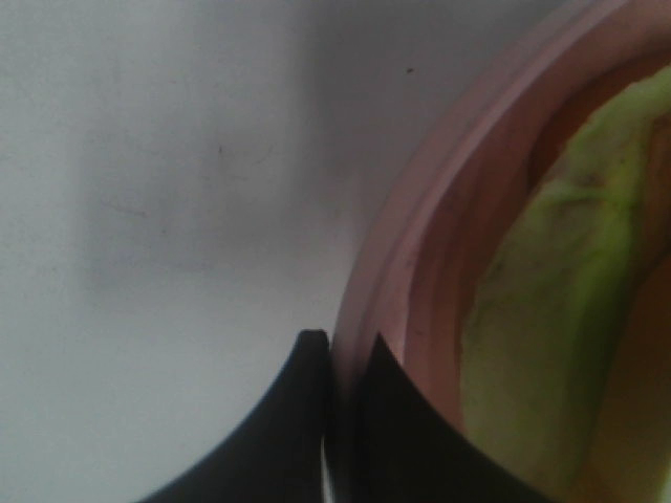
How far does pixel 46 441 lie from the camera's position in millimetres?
174

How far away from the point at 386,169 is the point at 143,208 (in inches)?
3.13

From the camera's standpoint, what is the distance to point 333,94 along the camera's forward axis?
166 mm

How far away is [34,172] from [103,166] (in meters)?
0.018

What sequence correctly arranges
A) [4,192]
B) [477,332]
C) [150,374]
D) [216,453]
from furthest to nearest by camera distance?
[150,374], [4,192], [477,332], [216,453]

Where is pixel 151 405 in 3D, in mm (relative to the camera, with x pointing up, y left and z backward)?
(-60, 63, -181)

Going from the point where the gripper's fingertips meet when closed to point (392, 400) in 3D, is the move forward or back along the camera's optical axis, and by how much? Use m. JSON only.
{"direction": "back", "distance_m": 0.035}

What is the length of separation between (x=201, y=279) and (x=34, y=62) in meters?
0.077

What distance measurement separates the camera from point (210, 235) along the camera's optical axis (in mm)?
168

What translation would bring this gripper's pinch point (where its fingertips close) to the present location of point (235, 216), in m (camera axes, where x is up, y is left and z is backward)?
(0.036, 0.033, -0.049)

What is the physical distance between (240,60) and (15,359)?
4.51 inches

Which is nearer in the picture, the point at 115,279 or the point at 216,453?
the point at 216,453

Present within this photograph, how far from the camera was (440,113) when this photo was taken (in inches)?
7.05

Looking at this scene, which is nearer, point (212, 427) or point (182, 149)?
point (182, 149)

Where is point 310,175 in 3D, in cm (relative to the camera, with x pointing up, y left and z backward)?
(1.8, 0.8, -17.2)

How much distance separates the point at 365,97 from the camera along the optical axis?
170 millimetres

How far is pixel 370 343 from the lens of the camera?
10.7 centimetres

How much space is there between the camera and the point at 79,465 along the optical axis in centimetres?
18.0

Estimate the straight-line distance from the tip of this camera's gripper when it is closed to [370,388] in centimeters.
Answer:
3.2

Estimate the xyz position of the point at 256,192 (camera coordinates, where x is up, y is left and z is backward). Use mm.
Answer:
(13, 26, -168)

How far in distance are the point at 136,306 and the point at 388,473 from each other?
12.3cm

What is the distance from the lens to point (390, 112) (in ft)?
0.570

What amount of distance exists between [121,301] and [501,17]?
15.5 centimetres

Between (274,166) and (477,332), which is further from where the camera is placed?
(274,166)

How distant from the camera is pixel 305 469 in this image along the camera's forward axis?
6.6 cm

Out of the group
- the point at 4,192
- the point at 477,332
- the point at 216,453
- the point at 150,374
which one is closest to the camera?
the point at 216,453

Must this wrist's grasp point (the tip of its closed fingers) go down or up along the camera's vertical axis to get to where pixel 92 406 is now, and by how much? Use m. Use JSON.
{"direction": "down", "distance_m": 0.027}
